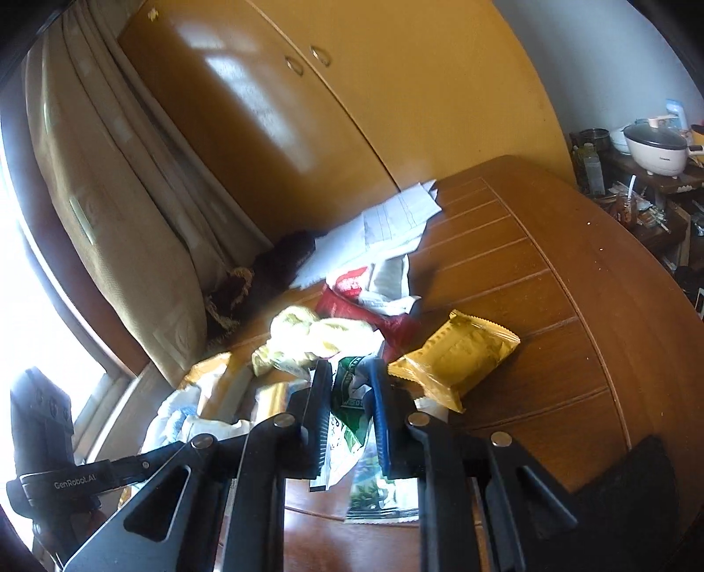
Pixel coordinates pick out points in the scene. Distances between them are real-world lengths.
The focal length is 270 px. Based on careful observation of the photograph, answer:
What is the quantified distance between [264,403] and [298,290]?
295mm

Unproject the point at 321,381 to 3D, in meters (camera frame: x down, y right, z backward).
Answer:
(0.033, -0.011, -0.103)

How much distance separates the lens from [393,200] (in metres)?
0.587

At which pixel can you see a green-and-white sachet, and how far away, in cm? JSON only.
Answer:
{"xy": [348, 409], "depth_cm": 11.5}

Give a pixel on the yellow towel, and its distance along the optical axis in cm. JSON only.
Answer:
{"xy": [317, 337], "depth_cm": 23.3}

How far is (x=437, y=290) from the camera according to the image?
27.9 cm

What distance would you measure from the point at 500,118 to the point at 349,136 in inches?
13.74

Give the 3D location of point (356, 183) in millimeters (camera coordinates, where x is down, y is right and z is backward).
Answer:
(-273, 13, -615)

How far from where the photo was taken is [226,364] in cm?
32.6

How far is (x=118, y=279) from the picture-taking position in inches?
14.63

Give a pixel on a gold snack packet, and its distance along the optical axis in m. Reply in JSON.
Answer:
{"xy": [458, 357], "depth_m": 0.164}

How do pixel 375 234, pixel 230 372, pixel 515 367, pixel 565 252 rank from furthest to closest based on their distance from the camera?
pixel 375 234, pixel 230 372, pixel 565 252, pixel 515 367

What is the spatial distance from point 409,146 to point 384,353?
50.9 centimetres

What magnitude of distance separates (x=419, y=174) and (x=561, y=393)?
55.7cm

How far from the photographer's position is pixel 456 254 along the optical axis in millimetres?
308

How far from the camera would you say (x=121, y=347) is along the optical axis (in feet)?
1.351

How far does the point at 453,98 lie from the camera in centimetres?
42.8

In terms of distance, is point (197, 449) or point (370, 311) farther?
point (370, 311)

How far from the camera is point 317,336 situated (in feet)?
0.764

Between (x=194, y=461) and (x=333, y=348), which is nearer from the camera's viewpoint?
(x=194, y=461)
